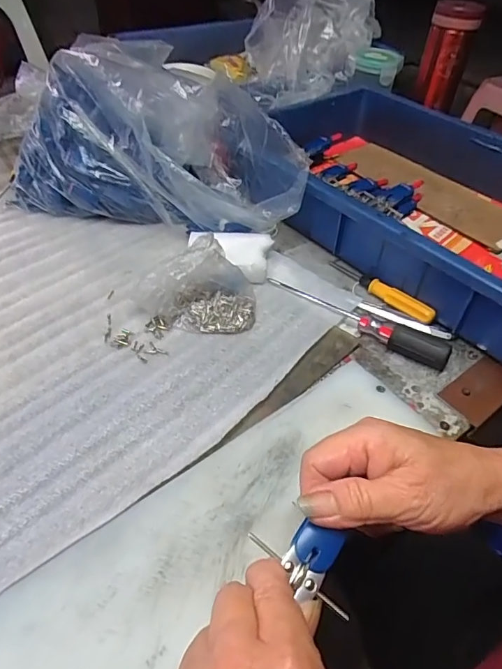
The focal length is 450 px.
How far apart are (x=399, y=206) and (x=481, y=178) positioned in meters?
0.147

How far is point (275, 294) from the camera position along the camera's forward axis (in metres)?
0.436

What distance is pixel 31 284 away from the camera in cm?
43.3

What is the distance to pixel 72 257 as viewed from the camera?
1.524 feet

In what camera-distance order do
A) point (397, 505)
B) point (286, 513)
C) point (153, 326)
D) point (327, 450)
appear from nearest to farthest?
point (397, 505), point (327, 450), point (286, 513), point (153, 326)

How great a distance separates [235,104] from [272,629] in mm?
477

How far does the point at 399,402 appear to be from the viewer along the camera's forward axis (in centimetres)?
35.5

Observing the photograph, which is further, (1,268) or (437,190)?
(437,190)

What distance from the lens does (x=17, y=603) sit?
241mm

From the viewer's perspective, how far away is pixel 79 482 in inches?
11.71

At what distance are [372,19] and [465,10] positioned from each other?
49.56 inches

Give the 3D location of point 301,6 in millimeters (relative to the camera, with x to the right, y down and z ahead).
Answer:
(74, -481, 668)

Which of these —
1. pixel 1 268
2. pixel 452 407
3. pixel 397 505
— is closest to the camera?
pixel 397 505

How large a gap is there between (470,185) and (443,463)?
1.670 feet

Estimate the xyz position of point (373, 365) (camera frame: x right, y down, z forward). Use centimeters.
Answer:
(10.5, 2.6, 38.9)

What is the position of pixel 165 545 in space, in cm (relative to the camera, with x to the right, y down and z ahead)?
(-5.0, 12.5, 26.7)

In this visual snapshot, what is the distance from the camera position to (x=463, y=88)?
7.588ft

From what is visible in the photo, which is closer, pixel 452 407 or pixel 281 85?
pixel 452 407

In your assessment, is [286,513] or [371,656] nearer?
[286,513]

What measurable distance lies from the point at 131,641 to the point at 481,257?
0.485m

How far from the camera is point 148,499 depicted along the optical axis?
0.930 feet

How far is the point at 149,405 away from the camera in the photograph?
1.127 feet

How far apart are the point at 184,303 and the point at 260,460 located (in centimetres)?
17.3
